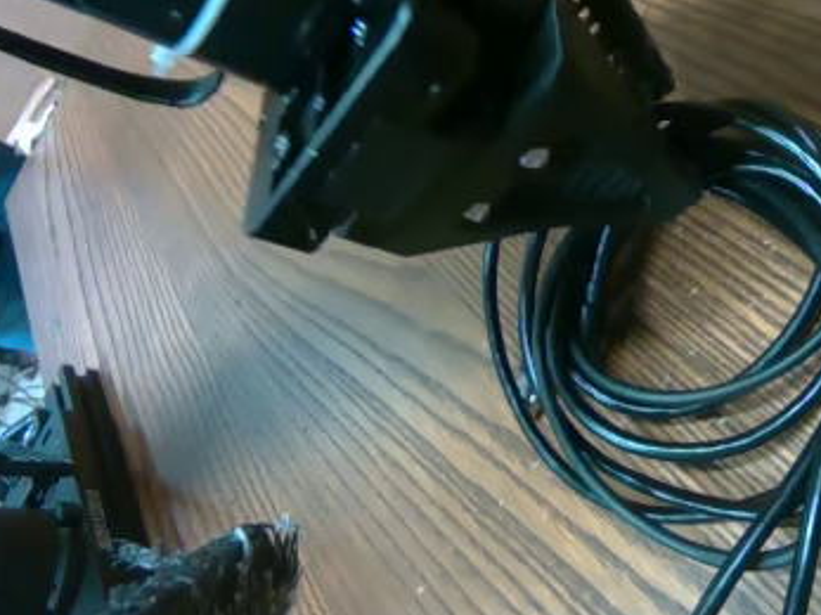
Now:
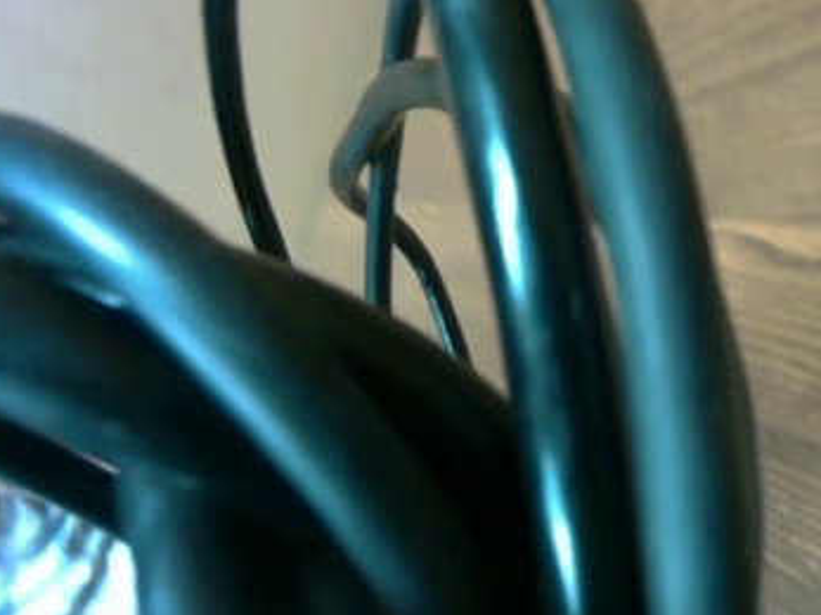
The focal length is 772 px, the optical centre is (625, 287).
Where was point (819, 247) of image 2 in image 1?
out of view
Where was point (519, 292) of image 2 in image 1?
moved
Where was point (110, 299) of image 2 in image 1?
moved
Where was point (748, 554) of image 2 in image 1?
on the gripper
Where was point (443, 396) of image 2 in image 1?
on the gripper
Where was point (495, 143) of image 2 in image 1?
moved
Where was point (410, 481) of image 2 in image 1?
on the gripper
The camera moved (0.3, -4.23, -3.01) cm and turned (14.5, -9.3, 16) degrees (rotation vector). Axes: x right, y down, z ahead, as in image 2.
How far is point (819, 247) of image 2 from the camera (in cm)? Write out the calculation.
In image 1: out of view, so can't triangulate
Depth by eye ≈ 27.4 cm
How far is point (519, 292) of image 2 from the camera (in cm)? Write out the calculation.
In image 1: it moved, so can't triangulate
Depth by eye ≈ 6.2 cm
